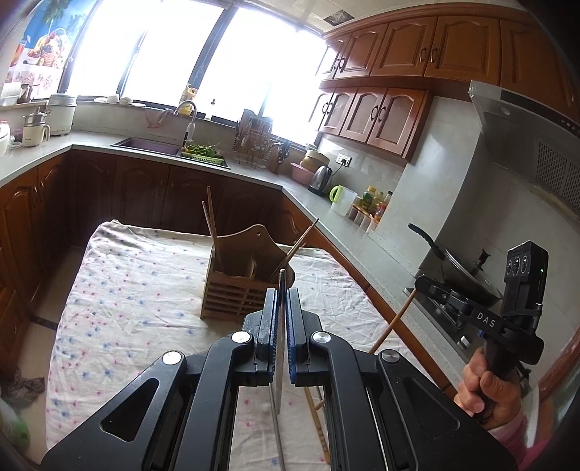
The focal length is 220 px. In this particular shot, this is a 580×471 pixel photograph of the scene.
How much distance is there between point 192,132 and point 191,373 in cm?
171.3

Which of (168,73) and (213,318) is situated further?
(168,73)

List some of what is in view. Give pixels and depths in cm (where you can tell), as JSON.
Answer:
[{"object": "metal chopstick", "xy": [279, 348]}, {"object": "floral cloth", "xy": [137, 290], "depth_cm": 37.0}, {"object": "stove", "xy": [440, 314], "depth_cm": 61.5}, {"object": "wooden utensil holder", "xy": [239, 286], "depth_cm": 36.5}, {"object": "loose wooden stick", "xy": [318, 424], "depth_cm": 25.9}]

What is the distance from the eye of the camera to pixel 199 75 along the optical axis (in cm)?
144.2

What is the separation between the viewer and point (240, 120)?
155.6cm

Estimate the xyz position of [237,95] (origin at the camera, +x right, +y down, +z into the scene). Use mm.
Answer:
(-361, -1251, 1666)

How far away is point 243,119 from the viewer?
1.54 metres

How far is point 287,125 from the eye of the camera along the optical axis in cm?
195.1

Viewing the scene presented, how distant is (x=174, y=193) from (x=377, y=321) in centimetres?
123.8

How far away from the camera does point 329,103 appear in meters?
1.54

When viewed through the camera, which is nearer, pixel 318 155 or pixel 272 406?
pixel 272 406

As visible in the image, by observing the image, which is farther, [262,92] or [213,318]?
[262,92]

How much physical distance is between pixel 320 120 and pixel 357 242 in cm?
118.6

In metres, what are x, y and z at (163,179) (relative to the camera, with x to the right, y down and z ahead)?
(-0.678, -0.341, 1.163)

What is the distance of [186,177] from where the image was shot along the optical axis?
1.21 meters

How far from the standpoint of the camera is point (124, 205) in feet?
3.74

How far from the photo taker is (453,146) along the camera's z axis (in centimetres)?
71.3

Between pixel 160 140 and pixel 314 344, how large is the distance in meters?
1.85
